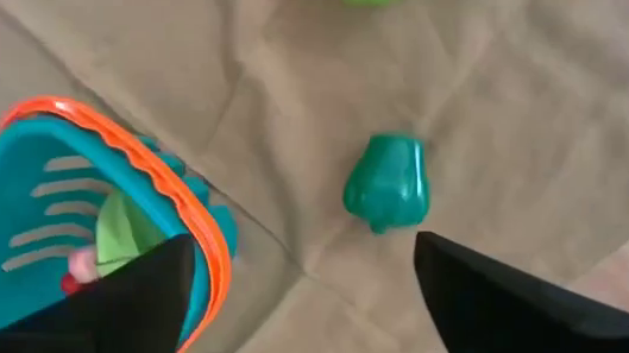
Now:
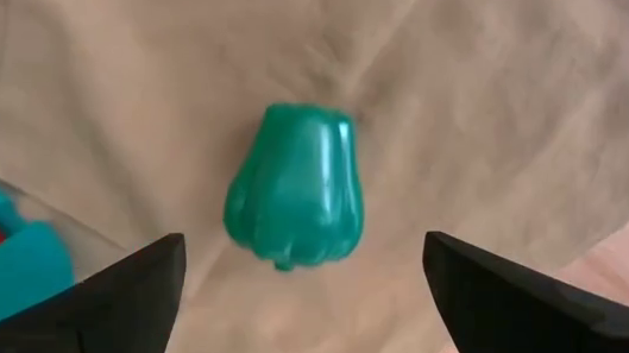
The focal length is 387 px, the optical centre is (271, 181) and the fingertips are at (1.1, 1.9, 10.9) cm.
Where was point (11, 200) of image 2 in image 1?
[208, 191]
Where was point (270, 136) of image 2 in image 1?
[373, 149]
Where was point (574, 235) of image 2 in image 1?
[600, 238]
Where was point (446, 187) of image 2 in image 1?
[491, 192]
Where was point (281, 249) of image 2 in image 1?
[375, 213]
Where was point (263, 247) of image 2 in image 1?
[364, 213]
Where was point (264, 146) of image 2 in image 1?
[369, 155]
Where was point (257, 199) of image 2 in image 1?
[362, 187]
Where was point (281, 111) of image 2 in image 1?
[379, 138]
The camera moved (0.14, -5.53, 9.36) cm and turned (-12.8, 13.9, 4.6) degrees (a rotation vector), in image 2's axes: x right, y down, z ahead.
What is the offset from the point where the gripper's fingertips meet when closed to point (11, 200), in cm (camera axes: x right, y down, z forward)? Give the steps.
Match in image 1: (208, 191)
Lens distortion: small
Corrected for the turn = (208, 191) rotated by (12.8, -13.9, -4.6) degrees = (100, 110)
Disparity in y = 110 - 200 = -90 px
Pixels from centre = 110 - 181 = -71 px
Depth = (focal length · move down - pixels from centre · move ahead) / disparity = (387 · (-5.53) - (-71) · 9.36) / (-90) = (-2140.11 - (-664.56)) / (-90) = -1475.55 / (-90) = 16.4 cm
Right of the camera ≈ -11.2 cm
Down from the camera ≈ 0.8 cm
Offset = (right, down, depth) - fingertips = (-11.2, 0.8, 16.4) - (1.1, 1.9, 10.9) = (-12.3, -1.1, 5.5) cm
Would closing now pinch that exact spot? no
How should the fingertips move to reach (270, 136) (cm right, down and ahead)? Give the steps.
Match in image 1: (373, 149)
Lens distortion: small
Corrected for the turn = (373, 149) rotated by (12.8, -13.9, -4.6) degrees = (273, 57)
Disparity in y = 57 - 136 = -79 px
Pixels from centre = 57 - 181 = -124 px
Depth = (focal length · move down - pixels from centre · move ahead) / disparity = (387 · (-5.53) - (-124) · 9.36) / (-79) = (-2140.11 - (-1160.64)) / (-79) = -979.47 / (-79) = 12.4 cm
Right of the camera = (x - centre x) · depth / focal length = (270 - 271) · 12.4 / 387 = 0.0 cm
Down from the camera = (y - centre y) · depth / focal length = (136 - 181) · 12.4 / 387 = -1.4 cm
Offset = (right, down, depth) - fingertips = (0.0, -1.4, 12.4) - (1.1, 1.9, 10.9) = (-1.1, -3.3, 1.5) cm
Would closing now pinch that exact spot? no
